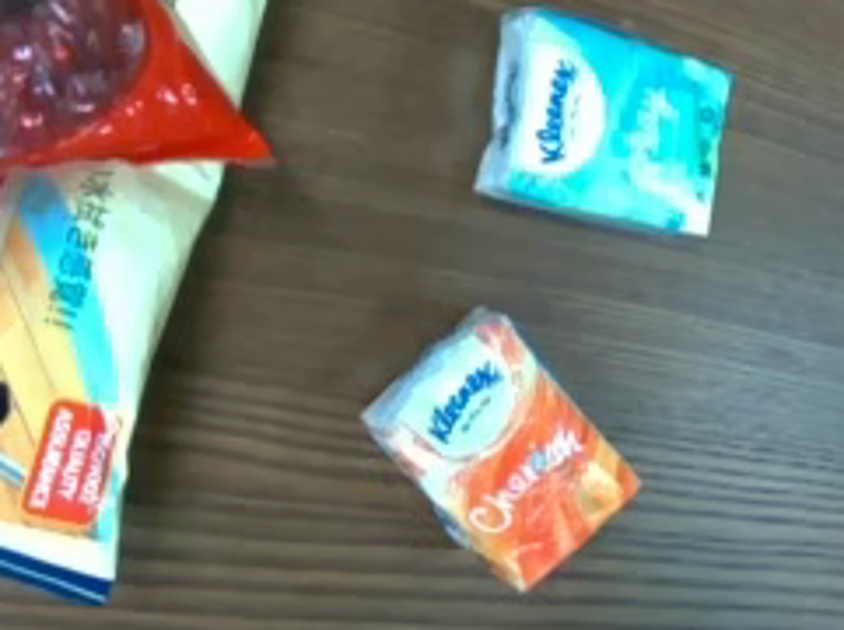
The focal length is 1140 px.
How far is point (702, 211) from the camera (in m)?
0.353
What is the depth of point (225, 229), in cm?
31.5
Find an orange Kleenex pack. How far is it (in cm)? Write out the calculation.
Location: (478, 421)
Endpoints: (424, 359), (580, 548)
Apparent size = sqrt((580 - 424)**2 + (548 - 359)**2) = 245 px
Actual size ~ 7.4 cm
Depth = focal length * actual size / apparent size = 1140 * 7.4 / 245 = 34.4 cm
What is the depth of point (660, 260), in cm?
38.0
